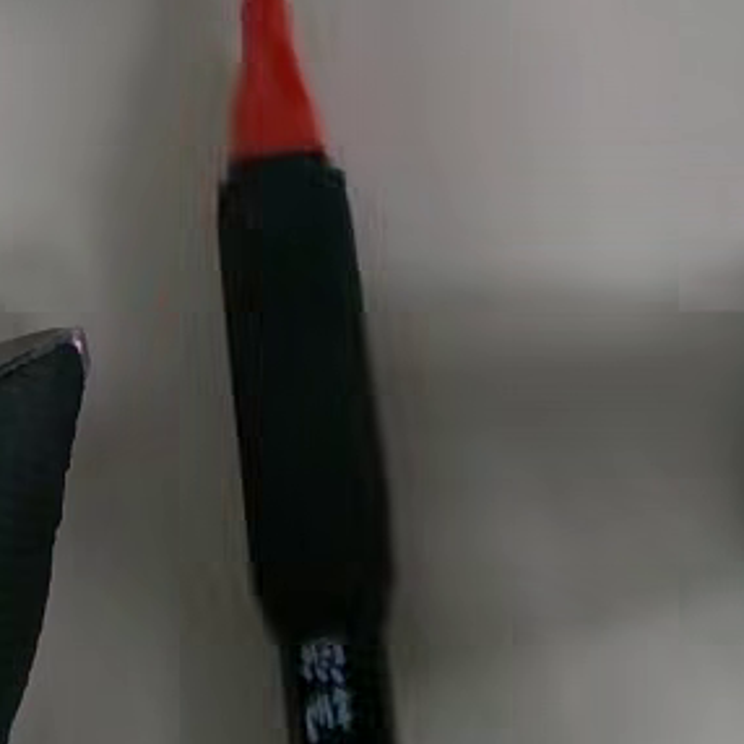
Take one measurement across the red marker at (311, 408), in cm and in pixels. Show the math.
Real span ≈ 1.3 cm
Endpoints: (238, 416), (373, 402)
Span in pixels = √((373 - 238)² + (416 - 402)²) = 136 px
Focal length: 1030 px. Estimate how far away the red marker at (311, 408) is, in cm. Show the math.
Distance from the camera = focal length · real span / span in pixels = 1030 · 1.3 / 136 = 9.8 cm
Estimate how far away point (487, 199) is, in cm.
11.4
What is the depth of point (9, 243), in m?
0.115
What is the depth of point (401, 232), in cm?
11.4
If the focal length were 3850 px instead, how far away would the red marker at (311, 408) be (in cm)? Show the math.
Distance from the camera = focal length · real span / span in pixels = 3850 · 1.3 / 136 = 36.8 cm
